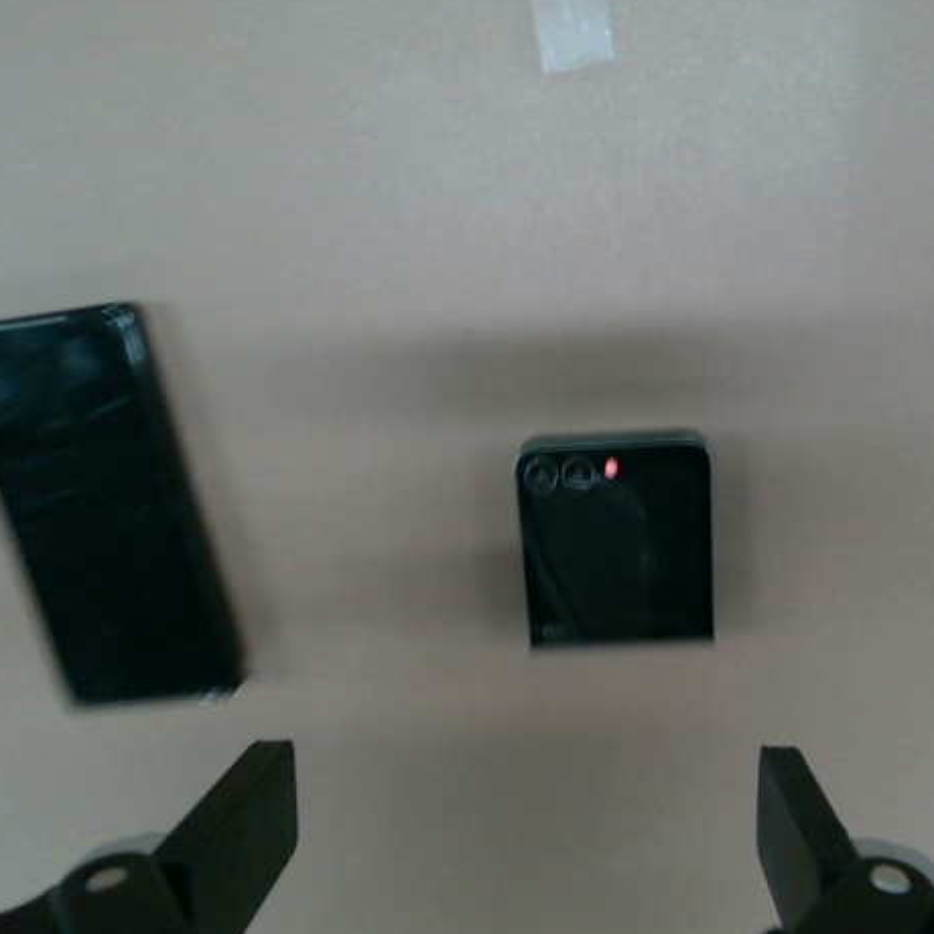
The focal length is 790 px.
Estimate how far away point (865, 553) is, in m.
0.307
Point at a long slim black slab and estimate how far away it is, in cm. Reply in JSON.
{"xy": [90, 506], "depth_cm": 29.9}
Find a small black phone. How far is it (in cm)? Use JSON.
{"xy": [620, 551], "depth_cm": 28.9}
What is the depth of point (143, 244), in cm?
27.6
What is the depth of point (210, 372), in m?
0.290
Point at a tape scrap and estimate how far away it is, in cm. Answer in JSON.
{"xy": [573, 17], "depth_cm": 25.2}
